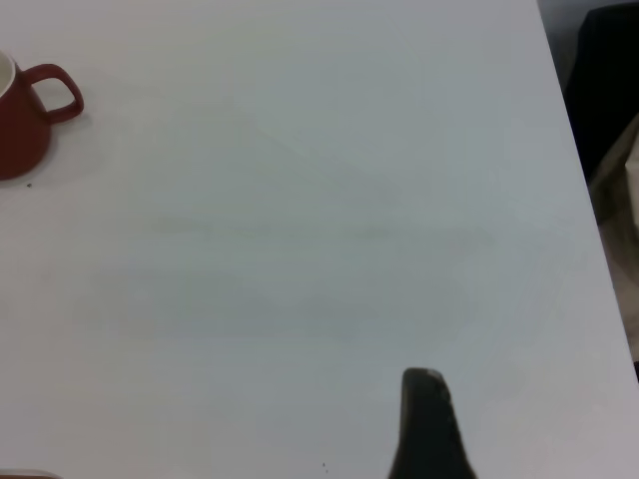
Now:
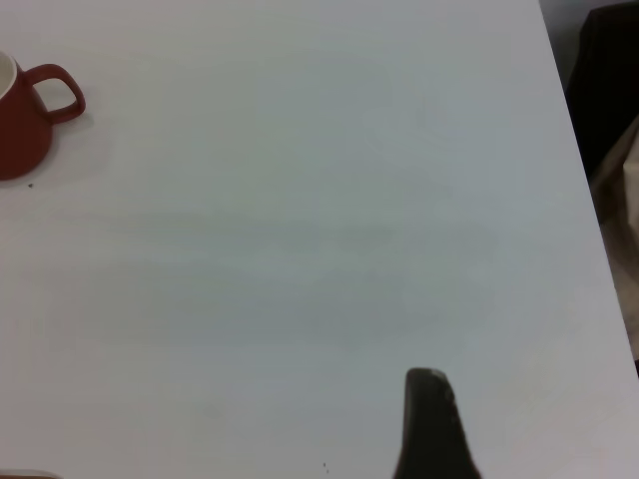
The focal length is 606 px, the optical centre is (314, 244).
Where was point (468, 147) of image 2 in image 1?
[466, 147]
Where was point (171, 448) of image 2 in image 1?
[169, 447]
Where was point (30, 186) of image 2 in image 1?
[28, 185]
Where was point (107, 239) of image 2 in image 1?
[105, 239]
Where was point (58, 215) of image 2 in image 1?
[56, 214]
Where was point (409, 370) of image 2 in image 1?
[406, 370]
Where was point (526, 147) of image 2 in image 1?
[524, 147]
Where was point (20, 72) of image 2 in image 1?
[18, 71]
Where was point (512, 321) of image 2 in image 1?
[510, 321]
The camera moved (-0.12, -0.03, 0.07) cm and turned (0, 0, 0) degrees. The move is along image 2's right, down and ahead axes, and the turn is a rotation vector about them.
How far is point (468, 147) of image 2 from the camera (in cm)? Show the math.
In image 1: (466, 147)
Lens distortion: small
Corrected for the turn = (466, 147) rotated by (0, 0, 0) degrees = (466, 147)
Shift in x = 466 − 468 = -2 px, too small to triangulate
Depth ≈ 59.0 cm
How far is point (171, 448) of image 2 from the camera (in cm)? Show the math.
In image 1: (169, 447)
Lens distortion: small
Corrected for the turn = (169, 447) rotated by (0, 0, 0) degrees = (169, 447)
Shift in x = 169 − 171 = -2 px, too small to triangulate
Depth ≈ 43.9 cm
